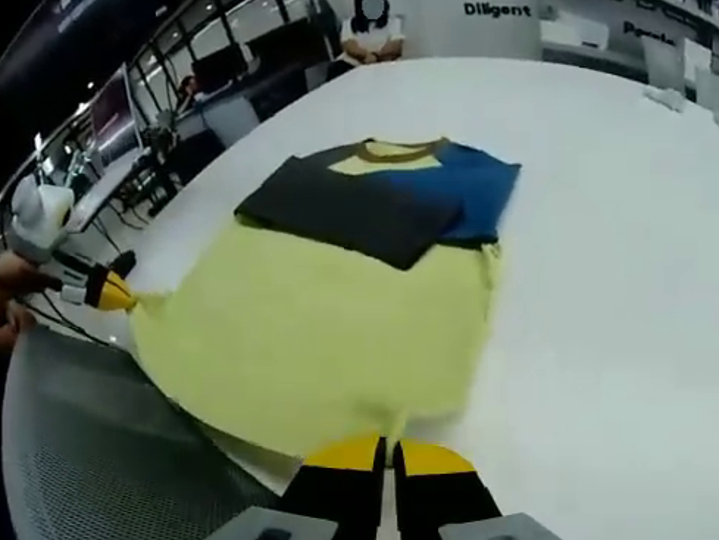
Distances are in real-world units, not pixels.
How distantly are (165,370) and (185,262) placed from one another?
0.635 feet

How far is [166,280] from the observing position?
0.380 m

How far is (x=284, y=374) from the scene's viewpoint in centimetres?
21.9

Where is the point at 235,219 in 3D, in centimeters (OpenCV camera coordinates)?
(-17.5, -7.2, 41.1)

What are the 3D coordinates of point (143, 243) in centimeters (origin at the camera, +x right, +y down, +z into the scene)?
(-43.2, -6.1, 51.0)

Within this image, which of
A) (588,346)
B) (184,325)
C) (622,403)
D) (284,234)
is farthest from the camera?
(284,234)

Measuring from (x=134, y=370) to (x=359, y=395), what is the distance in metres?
0.287

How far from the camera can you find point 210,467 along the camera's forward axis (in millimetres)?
188

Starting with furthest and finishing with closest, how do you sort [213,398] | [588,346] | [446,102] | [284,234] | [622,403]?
[446,102] > [284,234] > [213,398] > [588,346] > [622,403]

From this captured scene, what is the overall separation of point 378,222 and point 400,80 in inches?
25.10

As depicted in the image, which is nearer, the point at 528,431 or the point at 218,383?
the point at 528,431

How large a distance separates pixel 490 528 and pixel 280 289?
0.265 meters

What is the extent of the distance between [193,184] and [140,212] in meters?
3.518

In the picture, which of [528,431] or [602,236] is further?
[602,236]

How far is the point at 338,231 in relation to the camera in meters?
0.317

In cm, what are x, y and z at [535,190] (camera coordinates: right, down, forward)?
(18.8, -9.0, 29.0)

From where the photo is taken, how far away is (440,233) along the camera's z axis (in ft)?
0.905

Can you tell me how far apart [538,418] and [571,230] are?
0.182 m

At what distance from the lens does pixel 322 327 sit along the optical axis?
0.798 ft

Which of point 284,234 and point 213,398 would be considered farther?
point 284,234

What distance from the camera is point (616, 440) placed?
120 mm

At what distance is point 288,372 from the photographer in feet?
0.718

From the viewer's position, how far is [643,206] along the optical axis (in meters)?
0.232
